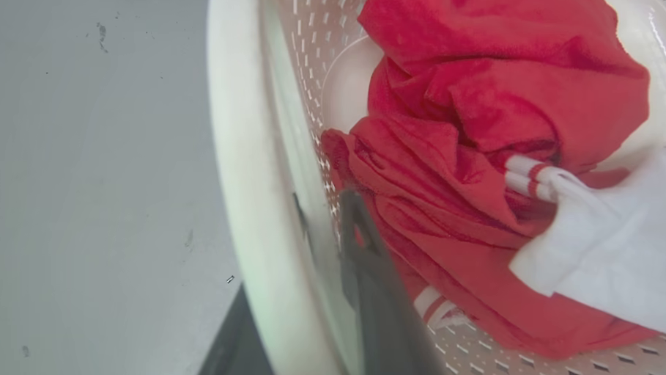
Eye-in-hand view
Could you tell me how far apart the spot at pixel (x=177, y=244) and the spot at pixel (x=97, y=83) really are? about 23.9 centimetres
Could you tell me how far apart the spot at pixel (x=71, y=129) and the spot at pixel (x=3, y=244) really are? about 17.1 centimetres
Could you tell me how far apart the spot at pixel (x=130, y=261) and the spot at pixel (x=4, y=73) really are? about 31.3 centimetres
